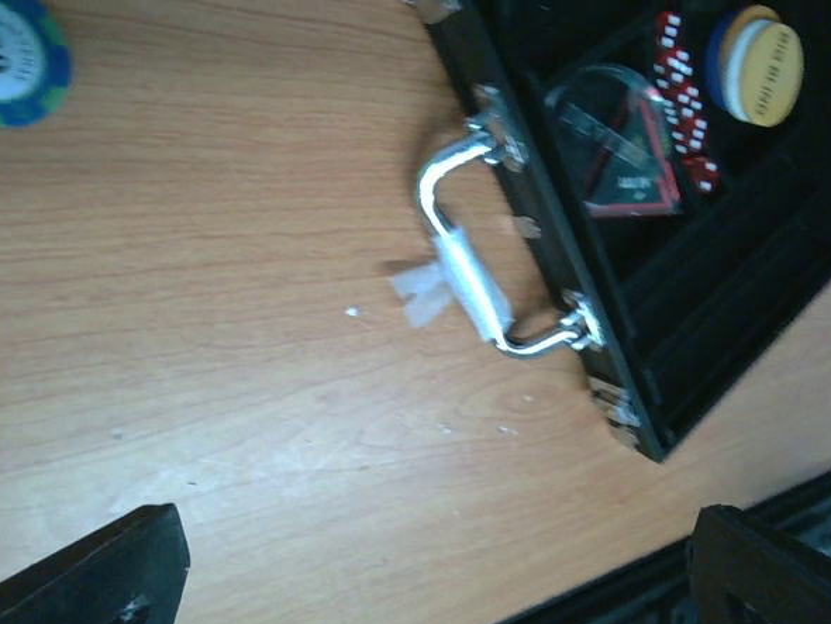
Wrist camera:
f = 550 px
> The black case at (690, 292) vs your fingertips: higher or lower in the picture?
The black case at (690, 292) is higher in the picture.
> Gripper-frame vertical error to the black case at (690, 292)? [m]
The up/down move of the end effector in its own frame that lines it up with the black case at (690, 292) is 0.031 m down.
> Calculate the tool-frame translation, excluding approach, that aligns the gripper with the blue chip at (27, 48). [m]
Aligning the claw with the blue chip at (27, 48) in the tool frame takes 0.117 m to the left and 0.081 m up.
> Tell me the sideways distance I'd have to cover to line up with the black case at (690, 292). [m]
The side-to-side move that centers the gripper on the black case at (690, 292) is 0.138 m to the right.
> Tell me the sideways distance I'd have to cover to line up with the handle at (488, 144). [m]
The side-to-side move that centers the gripper on the handle at (488, 144) is 0.019 m to the right.
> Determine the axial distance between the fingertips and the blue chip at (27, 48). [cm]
Along the tool axis, the blue chip at (27, 48) sits beyond the tool tip by 10.3 cm.
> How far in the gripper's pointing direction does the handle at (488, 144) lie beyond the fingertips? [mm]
To be level with the handle at (488, 144), the gripper must still advance 148 mm.
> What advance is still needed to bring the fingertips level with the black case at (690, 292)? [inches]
Measured along the approach axis, the fingertips are short of the black case at (690, 292) by 8.4 in.
